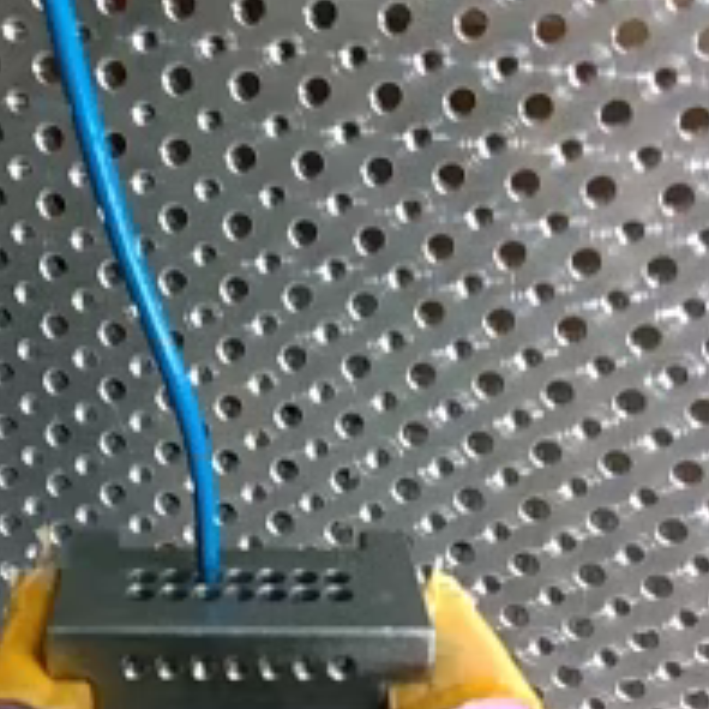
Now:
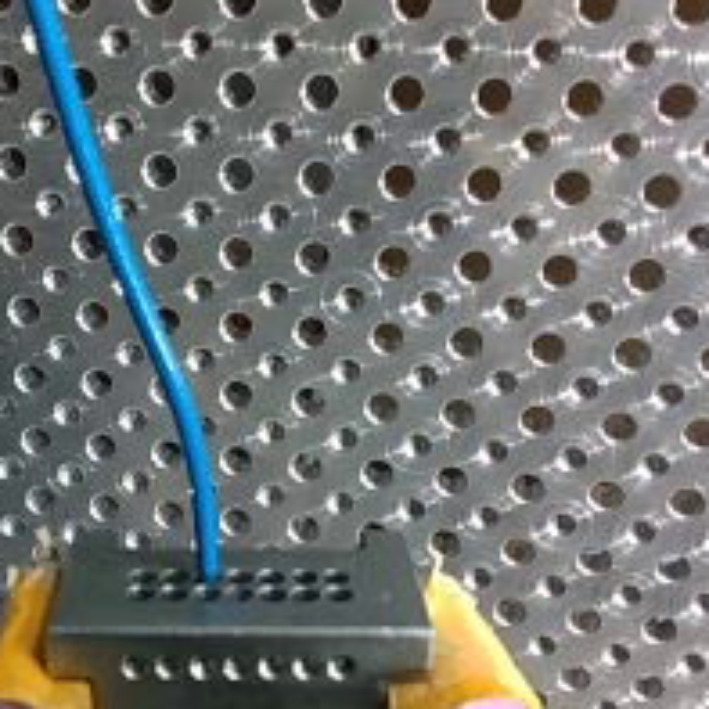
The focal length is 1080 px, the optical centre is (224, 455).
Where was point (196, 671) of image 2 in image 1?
moved
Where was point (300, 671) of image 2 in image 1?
moved
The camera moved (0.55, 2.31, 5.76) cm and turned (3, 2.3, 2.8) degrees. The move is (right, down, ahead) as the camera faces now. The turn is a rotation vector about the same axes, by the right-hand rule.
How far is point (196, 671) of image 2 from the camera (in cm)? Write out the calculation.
Same point in image 1: it moved, so can't triangulate
Depth by eye ≈ 11.7 cm
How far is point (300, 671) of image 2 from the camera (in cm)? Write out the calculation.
Same point in image 1: it moved, so can't triangulate
Depth by eye ≈ 11.7 cm
